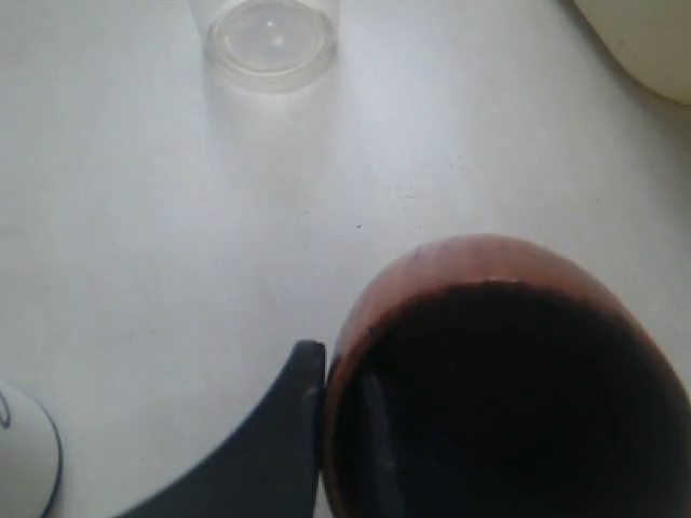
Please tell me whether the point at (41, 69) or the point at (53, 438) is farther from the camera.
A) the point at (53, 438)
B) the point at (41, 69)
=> B)
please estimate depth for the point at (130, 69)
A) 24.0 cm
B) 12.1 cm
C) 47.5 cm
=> A)
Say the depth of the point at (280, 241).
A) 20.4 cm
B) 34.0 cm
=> A)
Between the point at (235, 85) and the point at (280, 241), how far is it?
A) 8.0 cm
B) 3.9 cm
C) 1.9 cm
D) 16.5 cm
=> A)
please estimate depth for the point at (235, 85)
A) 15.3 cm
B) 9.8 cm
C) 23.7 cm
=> C)
